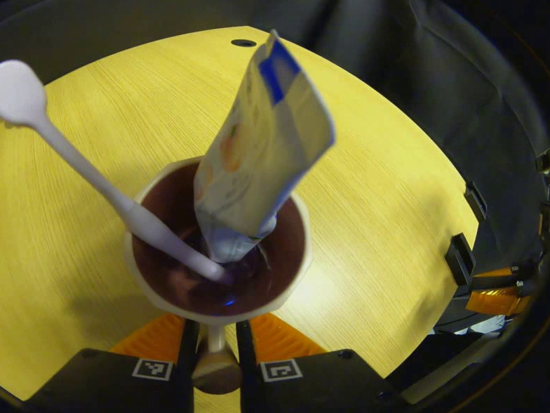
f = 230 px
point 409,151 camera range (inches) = 12.5
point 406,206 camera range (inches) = 10.5
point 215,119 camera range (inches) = 9.3
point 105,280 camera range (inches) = 5.6
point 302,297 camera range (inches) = 7.4
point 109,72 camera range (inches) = 9.1
